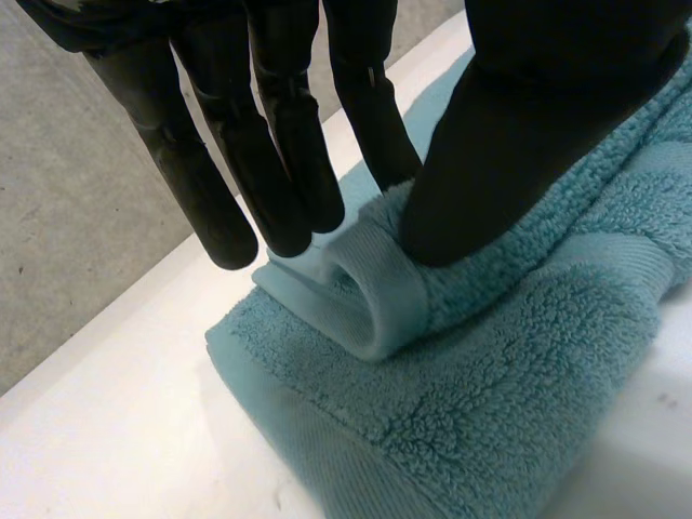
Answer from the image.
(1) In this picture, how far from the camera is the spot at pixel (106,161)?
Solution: The z-distance from the camera to the spot at pixel (106,161) is 550 mm.
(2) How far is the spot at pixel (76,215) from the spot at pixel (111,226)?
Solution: The straight-line distance between the spot at pixel (76,215) and the spot at pixel (111,226) is 42 mm.
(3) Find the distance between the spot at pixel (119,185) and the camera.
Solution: The spot at pixel (119,185) is at a depth of 561 mm.
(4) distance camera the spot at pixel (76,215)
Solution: The camera sees the spot at pixel (76,215) at a depth of 537 mm.
